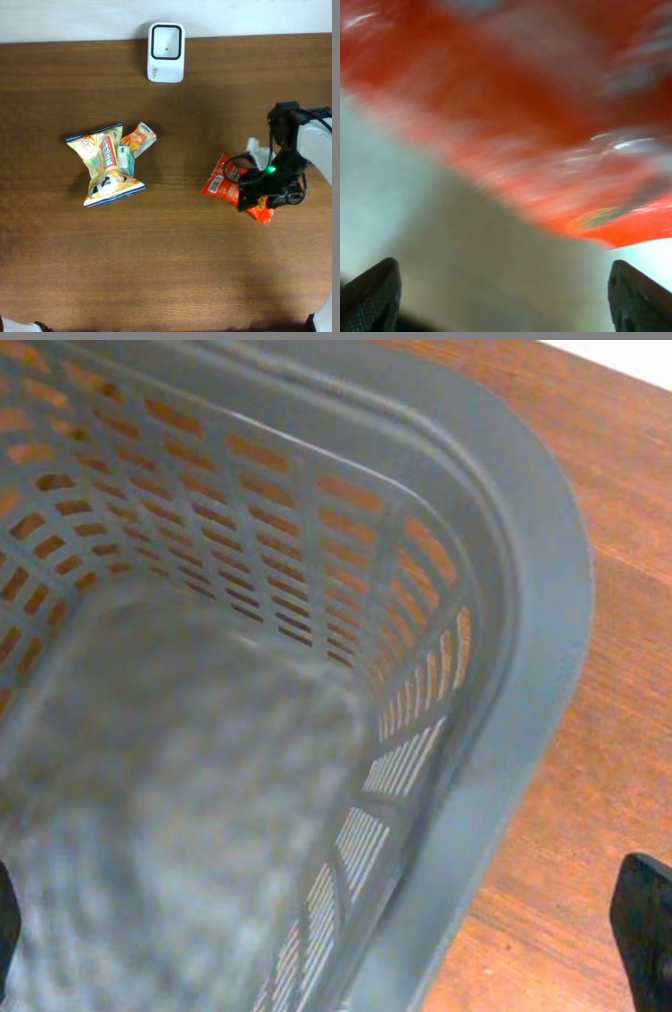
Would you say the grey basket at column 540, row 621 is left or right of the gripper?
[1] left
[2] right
[2]
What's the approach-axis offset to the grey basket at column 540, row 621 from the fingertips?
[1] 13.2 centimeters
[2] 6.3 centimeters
[2]
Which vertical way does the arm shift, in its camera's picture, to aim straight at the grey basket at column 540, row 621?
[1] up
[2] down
[1]
